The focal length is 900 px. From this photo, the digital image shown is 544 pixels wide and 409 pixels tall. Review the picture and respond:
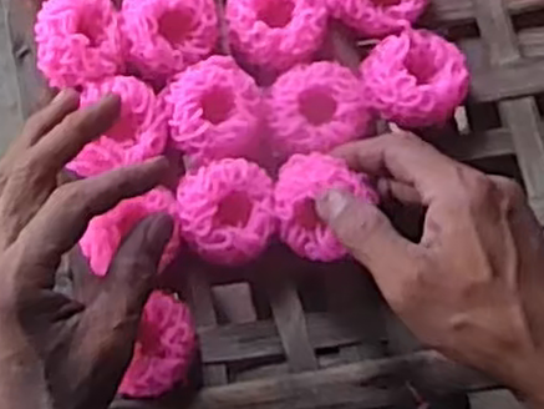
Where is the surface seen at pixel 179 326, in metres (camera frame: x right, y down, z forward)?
(-0.048, 0.060, 0.456)

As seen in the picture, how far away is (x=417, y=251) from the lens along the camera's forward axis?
407 mm

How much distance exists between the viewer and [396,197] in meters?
0.460

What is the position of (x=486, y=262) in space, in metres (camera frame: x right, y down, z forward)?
(0.086, 0.023, 0.398)

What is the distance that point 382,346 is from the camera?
1.603ft

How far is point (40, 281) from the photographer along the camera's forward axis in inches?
13.91

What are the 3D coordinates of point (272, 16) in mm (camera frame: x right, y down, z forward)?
(-1, -101, 485)

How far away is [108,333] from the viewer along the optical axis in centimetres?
36.4

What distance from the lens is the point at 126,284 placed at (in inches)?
14.66

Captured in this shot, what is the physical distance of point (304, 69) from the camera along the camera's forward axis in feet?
1.553

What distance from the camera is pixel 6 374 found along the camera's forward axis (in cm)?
35.5

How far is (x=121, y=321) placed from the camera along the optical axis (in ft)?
1.205

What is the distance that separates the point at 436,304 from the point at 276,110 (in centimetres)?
13.3
